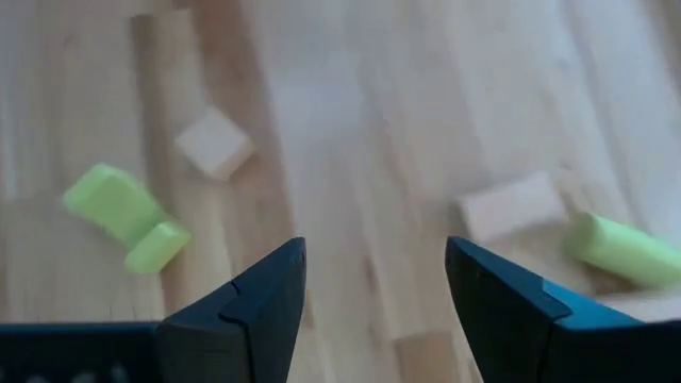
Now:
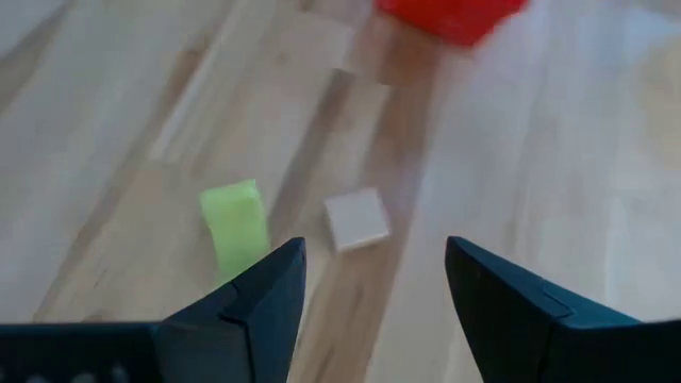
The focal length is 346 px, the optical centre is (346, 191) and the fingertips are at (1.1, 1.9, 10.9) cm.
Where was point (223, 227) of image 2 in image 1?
[105, 212]
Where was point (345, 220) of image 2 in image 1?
[200, 147]
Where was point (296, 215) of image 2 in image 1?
[171, 168]
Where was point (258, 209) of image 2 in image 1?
[125, 181]
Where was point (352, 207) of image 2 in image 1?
[201, 132]
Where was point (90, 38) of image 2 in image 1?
out of view
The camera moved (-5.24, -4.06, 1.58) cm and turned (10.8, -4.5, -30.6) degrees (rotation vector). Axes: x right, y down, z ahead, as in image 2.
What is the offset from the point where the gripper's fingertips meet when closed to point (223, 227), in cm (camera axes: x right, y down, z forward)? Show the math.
Match in image 1: (105, 212)
Lens distortion: small
Corrected for the turn = (105, 212) rotated by (-10.8, 4.5, 30.6) degrees = (148, 159)
Disparity in x = 148 - 223 = -75 px
Pixels from centre = 148 - 346 = -198 px
Depth = (focal length × move right - pixels from centre × move ahead) / disparity = (346 × (-5.24) - (-198) × 1.58) / (-75) = (-1813.04 - (-312.84)) / (-75) = -1500.2 / (-75) = 20.0 cm
Right of the camera = (x - centre x) × depth / focal length = (223 - 346) × 20.0 / 346 = -7.1 cm
Down from the camera = (y - centre y) × depth / focal length = (227 - 191) × 20.0 / 346 = 2.1 cm
Offset = (right, down, depth) - fingertips = (-7.1, 2.1, 20.0) - (1.1, 1.9, 10.9) = (-8.2, 0.2, 9.1) cm
Between the fingers? no
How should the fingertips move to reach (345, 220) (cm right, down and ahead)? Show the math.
Match in image 1: (200, 147)
Lens distortion: small
Corrected for the turn = (200, 147) rotated by (-10.8, 4.5, 30.6) degrees = (257, 152)
Disparity in x = 257 - 345 = -88 px
Pixels from centre = 257 - 346 = -89 px
Depth = (focal length × move right - pixels from centre × move ahead) / disparity = (346 × (-5.24) - (-89) × 1.58) / (-88) = (-1813.04 - (-140.62)) / (-88) = -1672.42 / (-88) = 19.0 cm
Right of the camera = (x - centre x) × depth / focal length = (345 - 346) × 19.0 / 346 = -0.1 cm
Down from the camera = (y - centre y) × depth / focal length = (220 - 191) × 19.0 / 346 = 1.6 cm
Offset = (right, down, depth) - fingertips = (-0.1, 1.6, 19.0) - (1.1, 1.9, 10.9) = (-1.2, -0.3, 8.1) cm
Between the fingers? no
